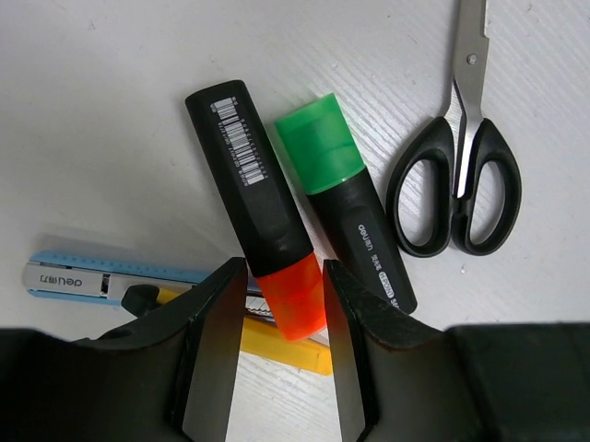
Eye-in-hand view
The black-handled scissors seen at 482,145: how far in front of the fingers, along the direction the hand points, in inches? Return JSON.
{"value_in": 1.7}
how far the green highlighter seen at 316,135 from gripper fingers
Report lengths in inches. Return JSON.
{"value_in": 2.1}
Where does the orange highlighter seen at 249,177 sit laterally compared with the fingertips, in inches? Return JSON. Positive means left.
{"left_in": 0.5}
fingertips to the orange highlighter seen at 249,177, forward component along the tool axis only, in inches? Return JSON.
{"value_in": 0.8}
I'm aiming for the black-handled scissors seen at 482,145: left or right from here? Return JSON.
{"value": "right"}
